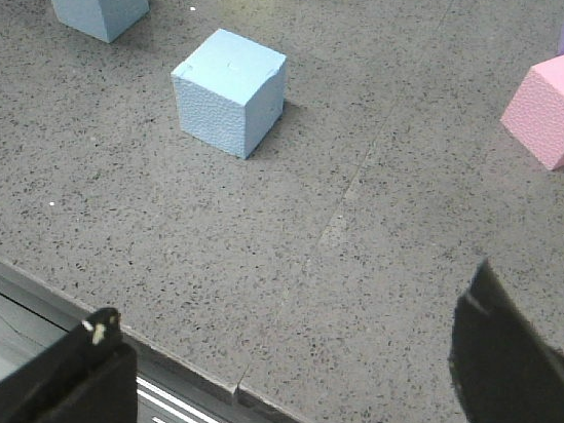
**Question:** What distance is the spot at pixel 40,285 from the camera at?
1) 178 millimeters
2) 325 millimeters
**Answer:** 2) 325 millimeters

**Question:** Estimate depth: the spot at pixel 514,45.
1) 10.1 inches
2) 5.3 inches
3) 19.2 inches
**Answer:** 3) 19.2 inches

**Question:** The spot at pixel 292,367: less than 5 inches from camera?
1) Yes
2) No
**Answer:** 2) No

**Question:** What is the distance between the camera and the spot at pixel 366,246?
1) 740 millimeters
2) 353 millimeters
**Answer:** 2) 353 millimeters

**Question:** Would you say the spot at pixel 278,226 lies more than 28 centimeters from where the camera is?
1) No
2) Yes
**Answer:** 2) Yes

